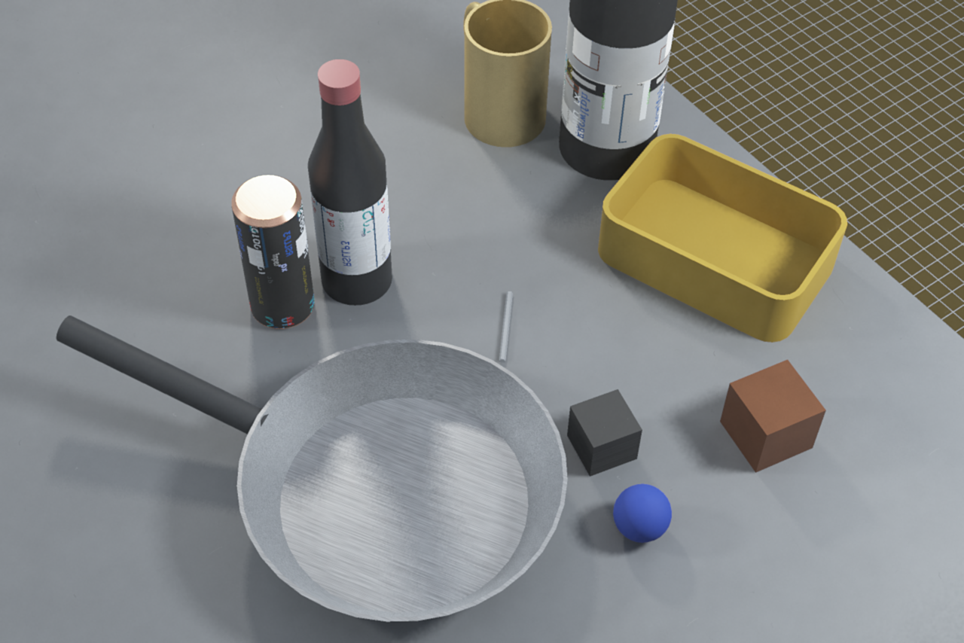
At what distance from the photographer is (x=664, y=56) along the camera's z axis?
1209mm

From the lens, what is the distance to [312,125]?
4.390ft

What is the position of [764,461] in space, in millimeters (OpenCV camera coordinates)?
(215, 107, 1106)

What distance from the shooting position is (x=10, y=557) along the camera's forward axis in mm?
1062

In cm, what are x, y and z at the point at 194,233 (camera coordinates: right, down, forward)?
(-24.8, -7.6, 125.5)

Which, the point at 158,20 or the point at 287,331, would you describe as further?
the point at 158,20

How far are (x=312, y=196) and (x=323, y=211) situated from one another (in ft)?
0.052

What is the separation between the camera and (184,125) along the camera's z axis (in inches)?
52.60

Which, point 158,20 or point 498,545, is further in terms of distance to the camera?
point 158,20

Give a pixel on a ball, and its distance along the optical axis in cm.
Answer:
(642, 513), 104.5 cm

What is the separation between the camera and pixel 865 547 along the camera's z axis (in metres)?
1.075

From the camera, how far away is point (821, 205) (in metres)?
1.212

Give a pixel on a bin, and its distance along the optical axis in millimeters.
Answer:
(723,233), 1259 millimeters

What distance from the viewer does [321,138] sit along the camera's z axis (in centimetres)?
108.6

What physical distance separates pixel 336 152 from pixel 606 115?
10.60 inches

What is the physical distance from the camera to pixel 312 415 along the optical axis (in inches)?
44.19

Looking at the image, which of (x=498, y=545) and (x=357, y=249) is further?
(x=357, y=249)

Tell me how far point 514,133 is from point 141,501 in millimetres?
471

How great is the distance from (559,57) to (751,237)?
0.917 feet
